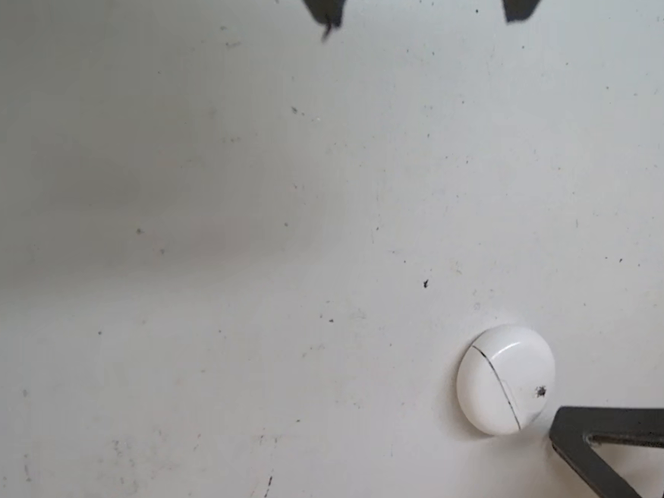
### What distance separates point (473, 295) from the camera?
about 225 mm

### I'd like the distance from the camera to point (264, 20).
about 182 mm

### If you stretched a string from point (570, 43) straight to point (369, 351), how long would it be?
about 153 mm

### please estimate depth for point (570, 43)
about 214 mm

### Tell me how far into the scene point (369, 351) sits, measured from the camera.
about 216 mm

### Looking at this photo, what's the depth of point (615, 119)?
about 229 mm

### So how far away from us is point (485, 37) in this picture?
about 203 mm

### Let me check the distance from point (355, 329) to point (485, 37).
about 123 mm

